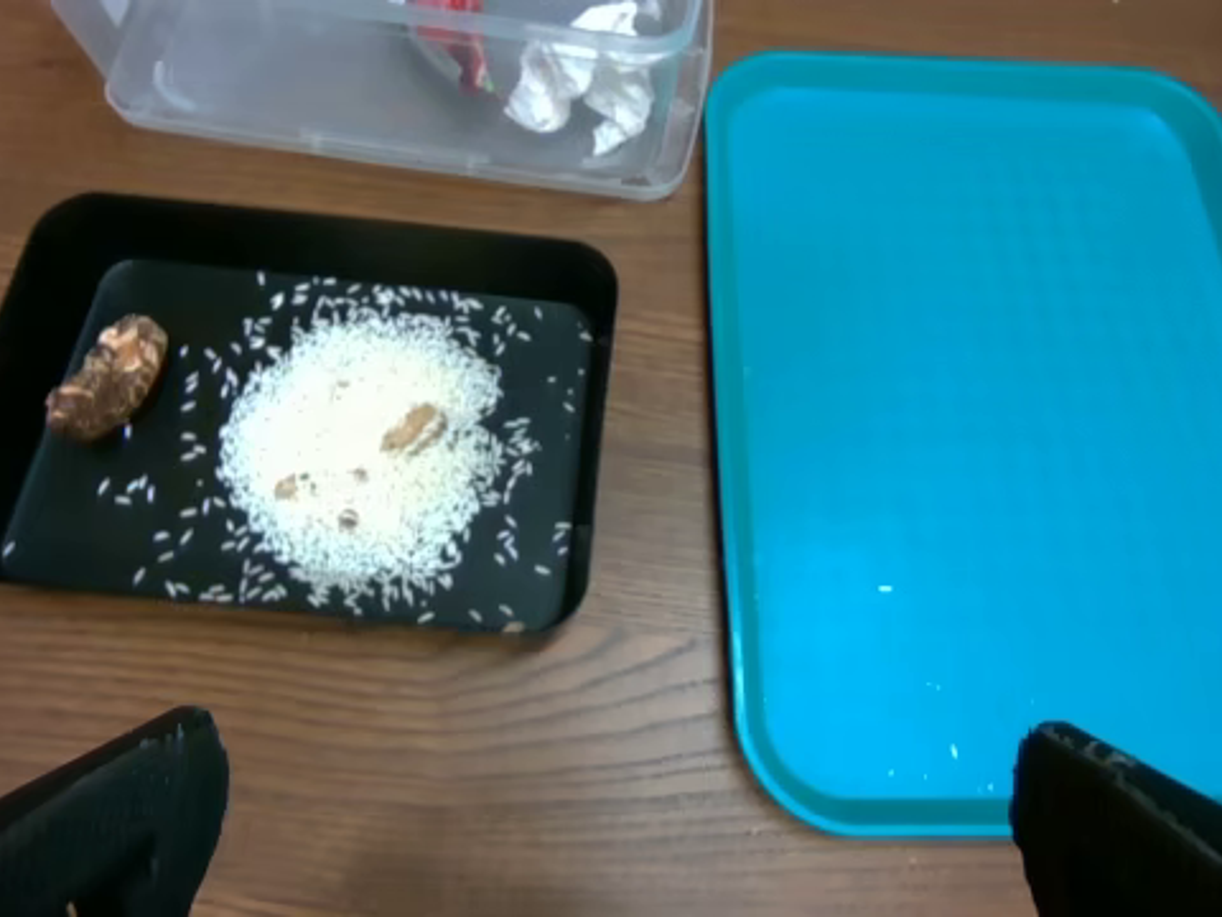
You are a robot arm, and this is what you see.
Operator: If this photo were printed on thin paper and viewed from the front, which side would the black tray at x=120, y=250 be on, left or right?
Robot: left
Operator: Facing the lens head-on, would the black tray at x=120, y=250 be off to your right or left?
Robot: right
